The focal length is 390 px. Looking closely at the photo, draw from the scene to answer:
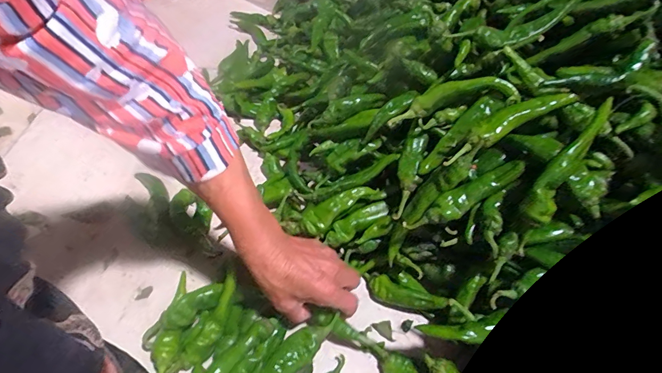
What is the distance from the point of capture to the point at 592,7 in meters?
0.417

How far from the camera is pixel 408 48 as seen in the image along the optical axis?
19.80 inches

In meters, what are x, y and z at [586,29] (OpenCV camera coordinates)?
(0.275, -0.169, 0.418)

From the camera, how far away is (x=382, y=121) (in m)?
0.489

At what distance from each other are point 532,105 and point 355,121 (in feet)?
0.690

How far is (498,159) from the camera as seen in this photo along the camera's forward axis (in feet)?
1.351

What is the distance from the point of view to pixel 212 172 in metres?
0.339

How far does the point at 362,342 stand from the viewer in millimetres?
450

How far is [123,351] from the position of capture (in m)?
0.440

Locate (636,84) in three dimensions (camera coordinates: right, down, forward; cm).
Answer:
(29.7, -9.9, 37.7)

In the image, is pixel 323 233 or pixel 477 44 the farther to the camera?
pixel 323 233

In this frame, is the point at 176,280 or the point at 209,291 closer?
the point at 209,291

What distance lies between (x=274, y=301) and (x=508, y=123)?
30.2cm

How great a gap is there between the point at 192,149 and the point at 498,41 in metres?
0.335

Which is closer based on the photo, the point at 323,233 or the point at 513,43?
the point at 513,43

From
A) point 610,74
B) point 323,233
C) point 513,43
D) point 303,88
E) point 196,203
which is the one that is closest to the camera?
point 610,74

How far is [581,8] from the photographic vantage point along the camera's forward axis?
41.7 cm

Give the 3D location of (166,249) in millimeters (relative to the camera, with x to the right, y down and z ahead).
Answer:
(-228, 87, 538)

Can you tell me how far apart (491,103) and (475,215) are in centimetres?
12.7

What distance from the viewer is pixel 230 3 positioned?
1.009 m

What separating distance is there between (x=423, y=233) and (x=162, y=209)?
367 millimetres

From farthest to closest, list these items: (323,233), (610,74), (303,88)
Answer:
(303,88), (323,233), (610,74)

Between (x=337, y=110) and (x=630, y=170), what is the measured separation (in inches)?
12.97
